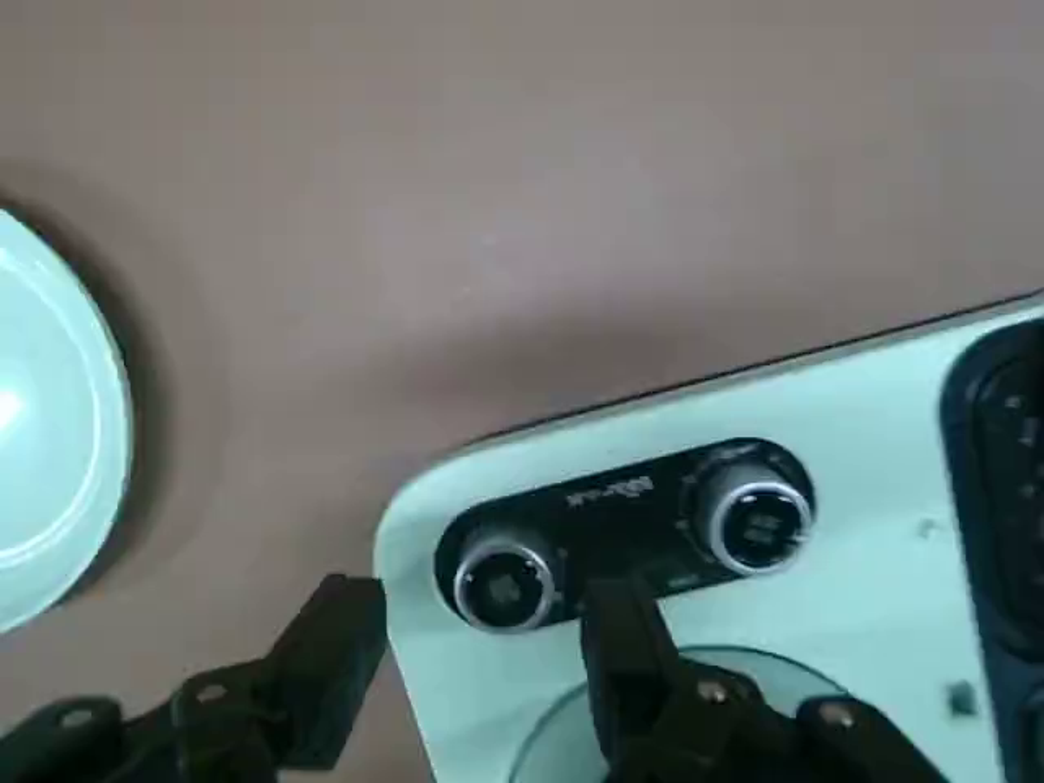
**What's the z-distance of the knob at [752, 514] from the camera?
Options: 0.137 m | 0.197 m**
0.197 m

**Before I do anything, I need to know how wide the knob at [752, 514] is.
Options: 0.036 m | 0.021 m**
0.036 m

